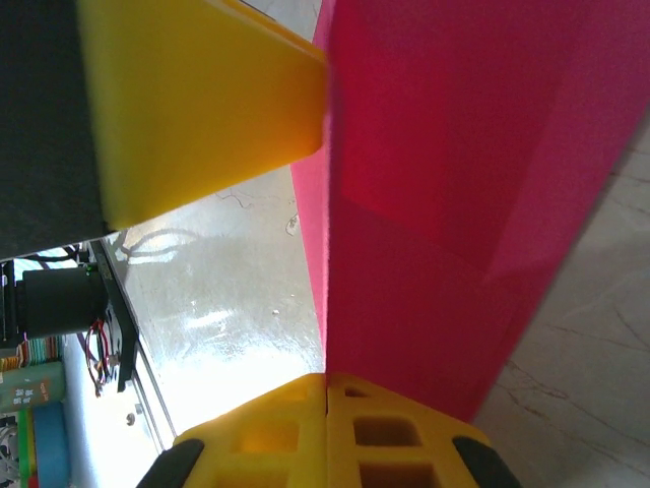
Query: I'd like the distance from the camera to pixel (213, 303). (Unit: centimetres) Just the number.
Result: 19.4
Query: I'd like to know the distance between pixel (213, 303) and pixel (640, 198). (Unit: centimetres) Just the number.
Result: 17.1
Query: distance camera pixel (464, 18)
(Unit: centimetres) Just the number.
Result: 8.0
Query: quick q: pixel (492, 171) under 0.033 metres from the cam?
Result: no
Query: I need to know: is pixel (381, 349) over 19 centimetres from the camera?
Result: no
